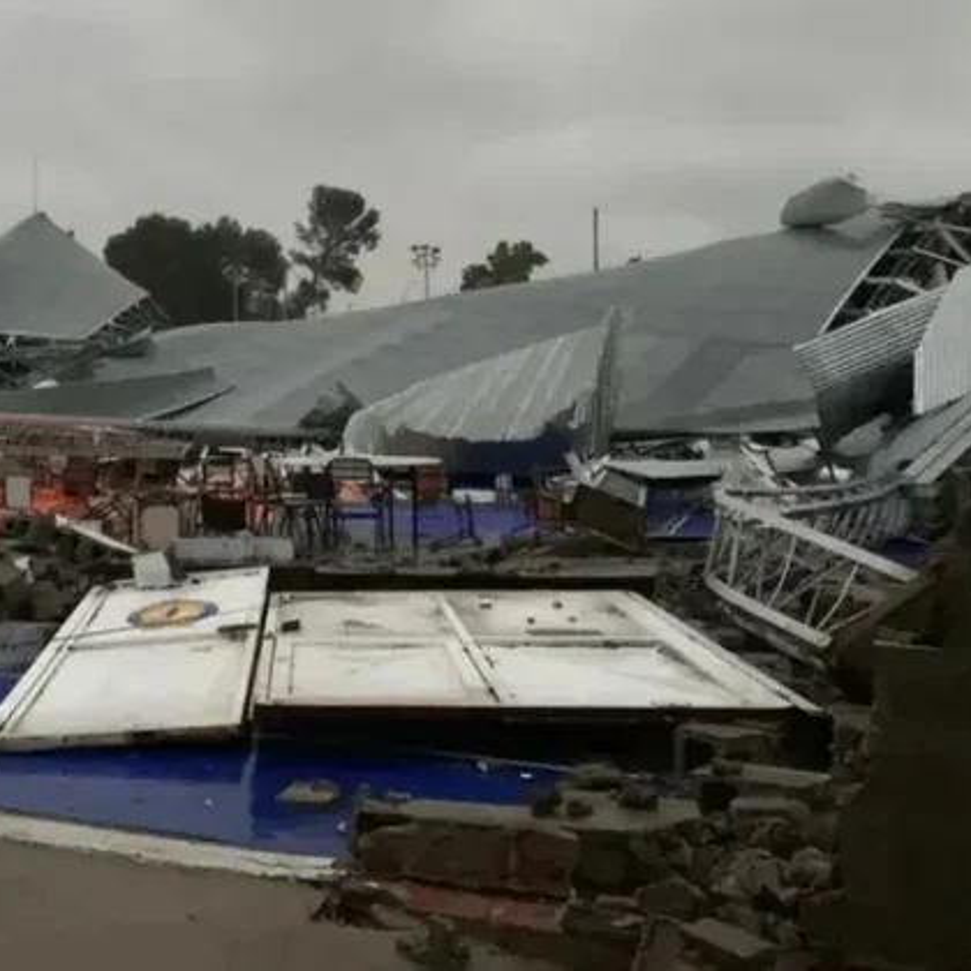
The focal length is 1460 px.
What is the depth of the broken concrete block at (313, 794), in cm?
656.4
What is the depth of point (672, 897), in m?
4.027
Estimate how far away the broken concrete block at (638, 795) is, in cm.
479.3
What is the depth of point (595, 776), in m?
5.500
